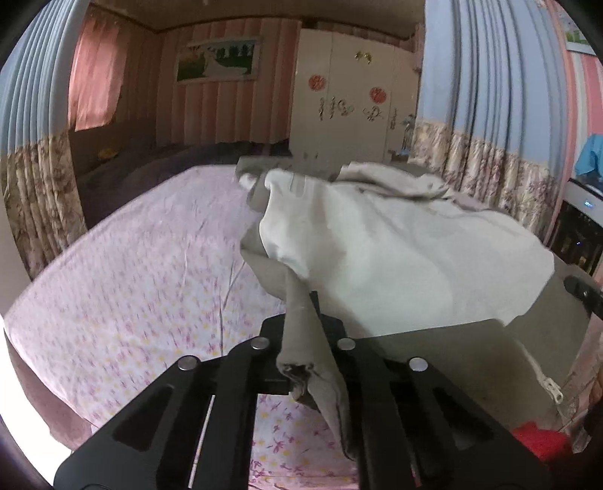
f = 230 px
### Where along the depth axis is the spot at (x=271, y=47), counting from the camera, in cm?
248.7 cm

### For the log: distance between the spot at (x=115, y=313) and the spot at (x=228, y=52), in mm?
3789 mm

